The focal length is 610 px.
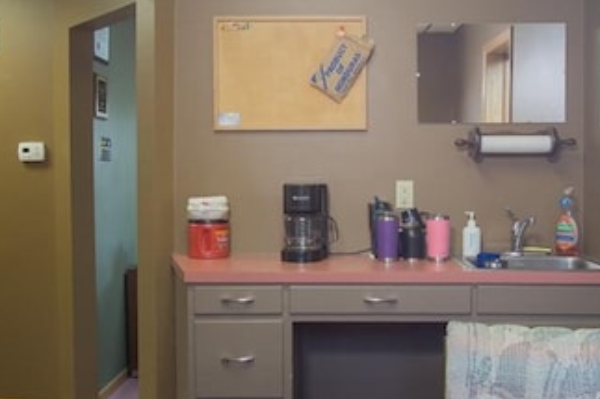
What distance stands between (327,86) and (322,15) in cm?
31

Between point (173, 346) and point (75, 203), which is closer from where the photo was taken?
point (173, 346)

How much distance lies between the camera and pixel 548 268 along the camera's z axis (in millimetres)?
2527

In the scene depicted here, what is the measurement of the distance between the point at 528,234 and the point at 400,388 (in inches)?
35.3

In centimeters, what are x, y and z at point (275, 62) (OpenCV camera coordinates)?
(-10, -61, 274)

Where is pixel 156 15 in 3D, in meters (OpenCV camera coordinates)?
(-0.61, -0.80, 2.70)

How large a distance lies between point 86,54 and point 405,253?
6.94 ft

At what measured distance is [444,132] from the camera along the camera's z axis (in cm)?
270

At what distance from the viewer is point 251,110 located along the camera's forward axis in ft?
9.03

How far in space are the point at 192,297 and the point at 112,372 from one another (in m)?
1.97

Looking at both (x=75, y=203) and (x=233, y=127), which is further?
(x=75, y=203)

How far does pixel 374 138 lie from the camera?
273 centimetres

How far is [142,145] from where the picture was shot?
2.74m

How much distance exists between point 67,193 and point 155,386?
4.15 feet

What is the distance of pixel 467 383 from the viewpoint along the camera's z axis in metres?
1.47

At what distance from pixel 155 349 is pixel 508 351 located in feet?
5.71

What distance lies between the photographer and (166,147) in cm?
275

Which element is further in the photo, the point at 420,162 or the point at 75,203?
the point at 75,203

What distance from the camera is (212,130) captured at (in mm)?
2779

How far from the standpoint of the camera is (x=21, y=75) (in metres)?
3.50

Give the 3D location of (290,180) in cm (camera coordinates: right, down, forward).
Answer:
(-4, -8, 276)
